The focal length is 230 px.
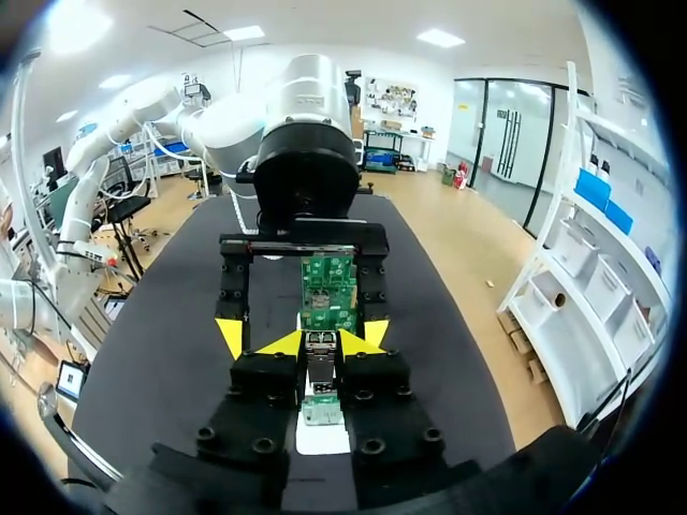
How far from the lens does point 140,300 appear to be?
13.25 inches

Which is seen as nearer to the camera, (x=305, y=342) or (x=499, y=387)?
(x=305, y=342)

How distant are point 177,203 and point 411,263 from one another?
3.151 meters

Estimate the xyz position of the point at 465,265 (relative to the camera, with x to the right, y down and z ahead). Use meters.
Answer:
(1.160, 0.135, 1.679)

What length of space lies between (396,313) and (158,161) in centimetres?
512.9

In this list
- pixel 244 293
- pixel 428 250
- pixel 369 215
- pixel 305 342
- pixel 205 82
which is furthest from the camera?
pixel 205 82

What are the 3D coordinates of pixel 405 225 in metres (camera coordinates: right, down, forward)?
(0.223, -0.070, 0.635)

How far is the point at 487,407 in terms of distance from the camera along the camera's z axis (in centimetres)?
20.7

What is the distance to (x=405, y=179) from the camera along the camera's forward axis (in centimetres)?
343.1

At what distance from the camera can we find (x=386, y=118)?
3.464m

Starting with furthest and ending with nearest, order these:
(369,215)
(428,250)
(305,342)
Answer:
(428,250) → (369,215) → (305,342)

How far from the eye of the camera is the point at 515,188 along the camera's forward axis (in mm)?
2604

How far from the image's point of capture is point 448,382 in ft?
0.837

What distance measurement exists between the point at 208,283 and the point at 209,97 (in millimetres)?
4067

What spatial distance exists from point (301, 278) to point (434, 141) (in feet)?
14.925

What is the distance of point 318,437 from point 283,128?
0.303m

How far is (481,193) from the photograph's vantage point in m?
3.375

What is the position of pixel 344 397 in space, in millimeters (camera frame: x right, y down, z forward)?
(6, 55, 71)

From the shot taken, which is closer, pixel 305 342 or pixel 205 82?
pixel 305 342

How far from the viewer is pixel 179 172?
359.1 cm

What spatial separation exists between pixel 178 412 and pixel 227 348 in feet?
0.434

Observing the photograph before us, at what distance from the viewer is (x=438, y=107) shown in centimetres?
337.3

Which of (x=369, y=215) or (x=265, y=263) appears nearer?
(x=265, y=263)
